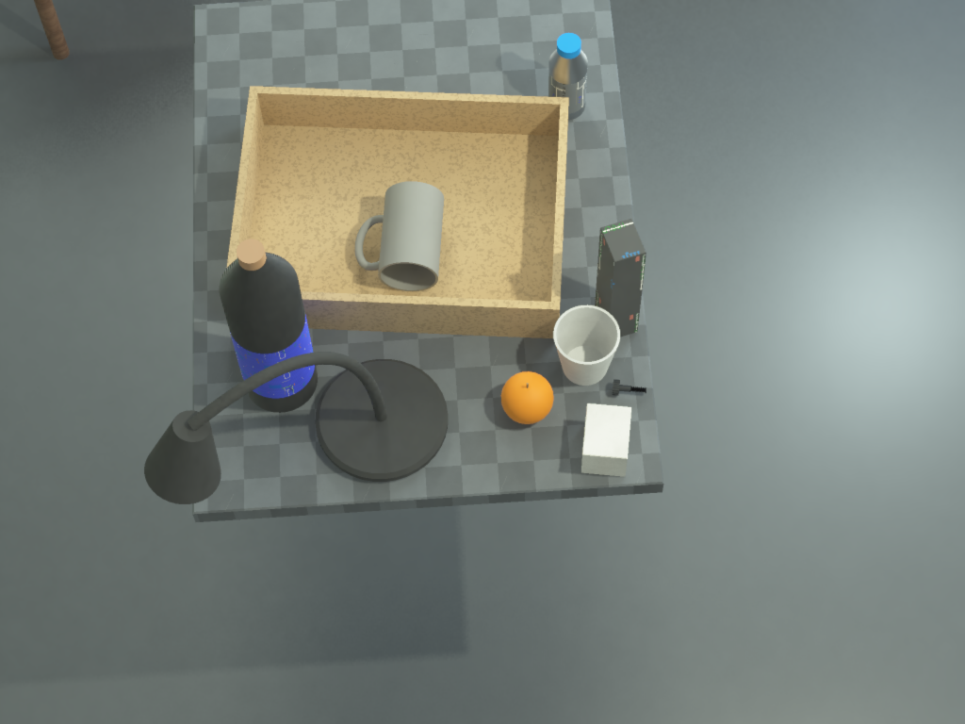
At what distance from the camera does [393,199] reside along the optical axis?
2463 millimetres

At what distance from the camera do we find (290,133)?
8.483 feet

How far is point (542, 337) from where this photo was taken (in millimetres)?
2448

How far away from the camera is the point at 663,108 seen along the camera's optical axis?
335.9 cm

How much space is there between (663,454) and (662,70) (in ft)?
2.321

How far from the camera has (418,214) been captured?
2445mm

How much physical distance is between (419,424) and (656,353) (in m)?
0.851

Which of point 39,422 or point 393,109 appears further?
point 39,422

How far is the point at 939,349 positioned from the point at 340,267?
1.107 metres

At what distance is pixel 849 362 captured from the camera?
3.142 meters

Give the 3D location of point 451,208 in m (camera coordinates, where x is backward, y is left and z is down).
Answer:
(-2.531, 0.038, -0.192)

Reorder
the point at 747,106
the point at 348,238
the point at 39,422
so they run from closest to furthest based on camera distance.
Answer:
the point at 348,238
the point at 39,422
the point at 747,106

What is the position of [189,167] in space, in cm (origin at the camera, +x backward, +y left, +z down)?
(-332.3, 48.2, -32.0)

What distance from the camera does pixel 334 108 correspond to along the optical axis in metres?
2.550

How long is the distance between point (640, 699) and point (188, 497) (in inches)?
38.61

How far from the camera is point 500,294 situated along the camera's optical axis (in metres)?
2.475

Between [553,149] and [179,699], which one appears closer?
[553,149]
